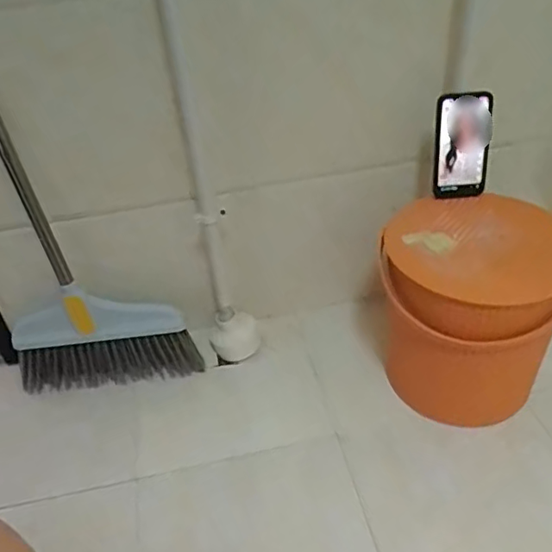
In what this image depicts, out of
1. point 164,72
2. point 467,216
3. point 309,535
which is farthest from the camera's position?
point 164,72

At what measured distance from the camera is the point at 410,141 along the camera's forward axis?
3.142 ft

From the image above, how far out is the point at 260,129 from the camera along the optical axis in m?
0.889

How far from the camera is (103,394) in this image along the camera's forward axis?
0.975m

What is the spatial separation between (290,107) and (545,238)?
15.96 inches

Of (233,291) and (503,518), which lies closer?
(503,518)

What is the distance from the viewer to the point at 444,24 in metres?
0.856

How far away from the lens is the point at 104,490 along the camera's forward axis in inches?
32.34

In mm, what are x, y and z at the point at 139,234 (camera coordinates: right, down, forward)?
(-215, -66, 911)

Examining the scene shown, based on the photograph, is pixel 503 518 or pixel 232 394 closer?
pixel 503 518

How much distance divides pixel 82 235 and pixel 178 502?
41.8 cm

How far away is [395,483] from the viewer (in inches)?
32.15

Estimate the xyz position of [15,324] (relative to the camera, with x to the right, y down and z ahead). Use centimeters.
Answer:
(-41.0, 7.7, 90.9)

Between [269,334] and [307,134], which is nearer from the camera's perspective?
[307,134]

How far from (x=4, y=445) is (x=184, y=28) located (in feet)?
2.436

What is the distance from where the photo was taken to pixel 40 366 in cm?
94.5

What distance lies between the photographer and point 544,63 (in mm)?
925

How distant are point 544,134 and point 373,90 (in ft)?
1.063

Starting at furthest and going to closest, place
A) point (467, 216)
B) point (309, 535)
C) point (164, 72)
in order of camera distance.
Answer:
1. point (164, 72)
2. point (467, 216)
3. point (309, 535)

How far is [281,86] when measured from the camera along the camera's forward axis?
838 millimetres

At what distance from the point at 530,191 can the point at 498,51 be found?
0.288m

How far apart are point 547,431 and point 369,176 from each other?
461 mm

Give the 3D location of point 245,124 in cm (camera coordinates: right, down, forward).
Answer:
(-4.6, -22.9, 87.7)
